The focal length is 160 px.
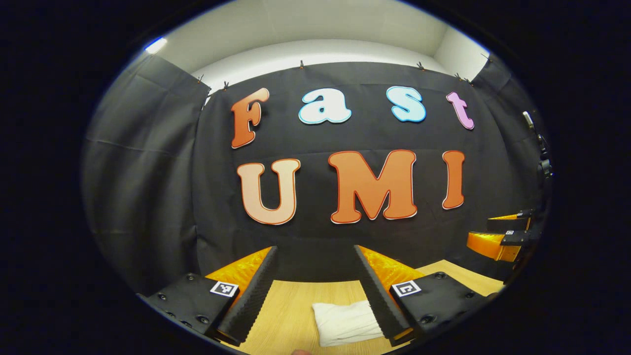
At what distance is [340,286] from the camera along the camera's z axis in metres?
0.61

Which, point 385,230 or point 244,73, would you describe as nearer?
point 385,230

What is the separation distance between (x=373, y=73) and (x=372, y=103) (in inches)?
9.14

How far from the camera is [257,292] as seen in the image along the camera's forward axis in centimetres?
7.1

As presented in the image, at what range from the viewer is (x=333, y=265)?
24.30 inches

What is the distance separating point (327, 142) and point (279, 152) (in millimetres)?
199

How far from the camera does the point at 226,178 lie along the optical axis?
2.187 feet

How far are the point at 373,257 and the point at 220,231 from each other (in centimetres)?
80.1

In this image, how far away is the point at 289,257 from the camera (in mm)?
638

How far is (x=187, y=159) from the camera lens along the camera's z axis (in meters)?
0.66

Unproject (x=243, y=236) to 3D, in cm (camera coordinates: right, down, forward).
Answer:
(-34.9, 31.6, 65.5)

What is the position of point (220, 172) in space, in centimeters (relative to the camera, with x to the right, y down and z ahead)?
(-46.6, -3.6, 67.0)

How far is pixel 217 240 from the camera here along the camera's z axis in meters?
0.65

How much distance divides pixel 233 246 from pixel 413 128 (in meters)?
1.07

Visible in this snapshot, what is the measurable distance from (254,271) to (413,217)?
66.0 cm

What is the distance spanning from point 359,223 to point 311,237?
0.690 ft

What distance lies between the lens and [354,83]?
1.902ft

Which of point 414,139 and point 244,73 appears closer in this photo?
point 414,139

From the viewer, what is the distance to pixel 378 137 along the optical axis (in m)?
0.56

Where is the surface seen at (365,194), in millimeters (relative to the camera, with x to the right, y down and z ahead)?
(187, 65, 560)

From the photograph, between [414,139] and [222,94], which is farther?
[222,94]
